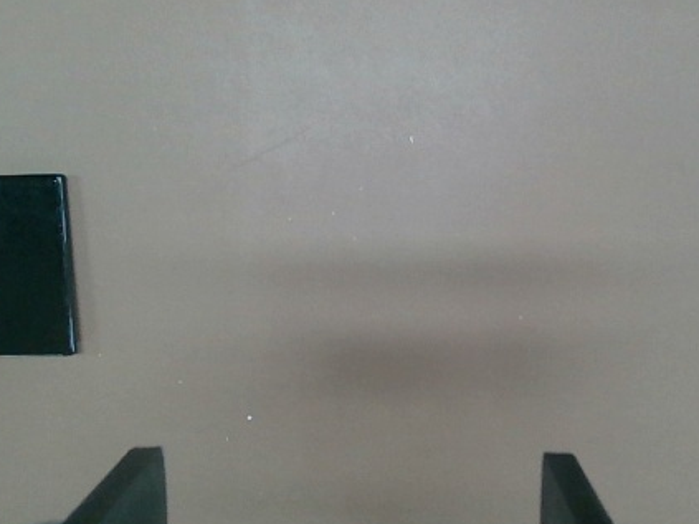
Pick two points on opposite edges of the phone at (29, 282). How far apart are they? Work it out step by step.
Real size ≈ 15.5 cm
Opposite edges: (21, 176), (35, 354)
Apparent size = √((35 - 21)² + (354 - 176)²) = 179 px
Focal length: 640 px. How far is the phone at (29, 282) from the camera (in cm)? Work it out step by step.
Depth = focal length × real size / apparent size = 640 × 15.5 / 179 = 55.4 cm
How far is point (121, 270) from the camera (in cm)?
55.3
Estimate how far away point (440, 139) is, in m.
0.541
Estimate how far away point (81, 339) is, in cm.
56.0
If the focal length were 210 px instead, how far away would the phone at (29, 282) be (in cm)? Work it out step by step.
Depth = focal length × real size / apparent size = 210 × 15.5 / 179 = 18.2 cm
